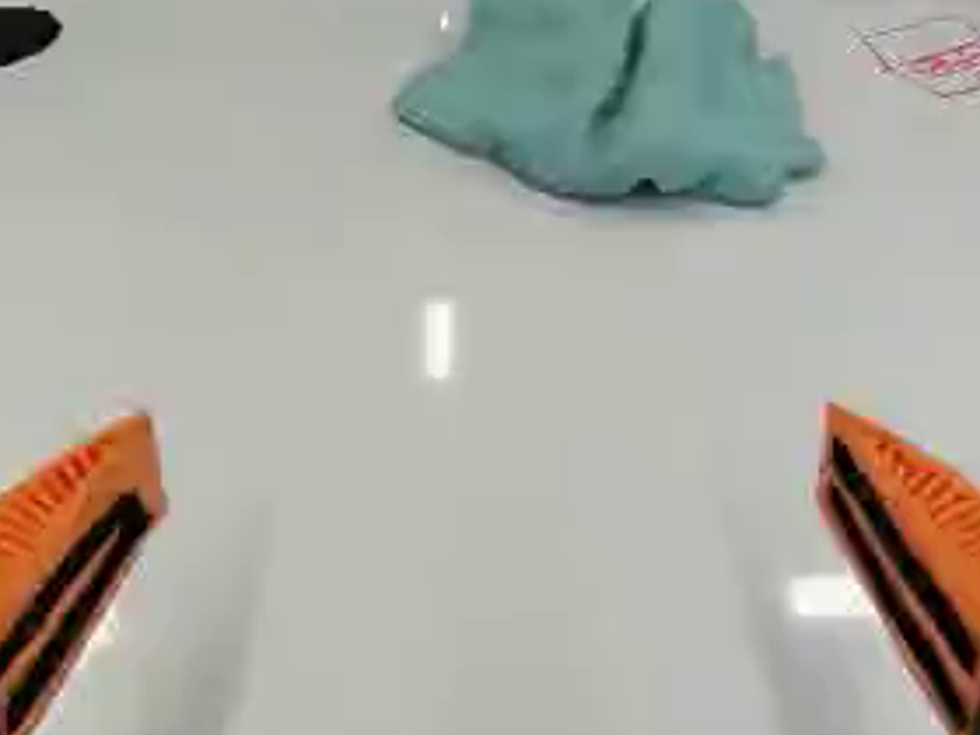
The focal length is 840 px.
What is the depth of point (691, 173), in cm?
38.5
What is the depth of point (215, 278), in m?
0.348
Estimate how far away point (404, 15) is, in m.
0.551
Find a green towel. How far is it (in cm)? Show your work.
Position in the image: (607, 99)
Edges: (465, 29), (819, 152)
Size in the image = sqrt((819 - 465)^2 + (152 - 29)^2) = 375 px
Actual size ≈ 20.5 cm
Depth = focal length * actual size / size in the image = 840 * 20.5 / 375 = 45.9 cm
